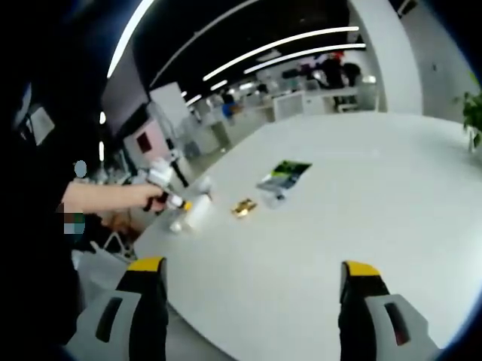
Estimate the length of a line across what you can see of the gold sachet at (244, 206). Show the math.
Real size ≈ 6.1 cm
Edges: (235, 215), (252, 200)
Size in pixels = sqrt((252 - 235)^2 + (215 - 200)^2) = 23 px
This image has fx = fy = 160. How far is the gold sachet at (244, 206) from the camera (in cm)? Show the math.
Depth = focal length * real size / size in pixels = 160 * 6.1 / 23 = 42.4 cm
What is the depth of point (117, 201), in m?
0.30
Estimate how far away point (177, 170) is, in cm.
89.6
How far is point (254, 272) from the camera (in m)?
0.26
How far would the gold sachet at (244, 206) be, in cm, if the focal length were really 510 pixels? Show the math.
Depth = focal length * real size / size in pixels = 510 * 6.1 / 23 = 135.3 cm
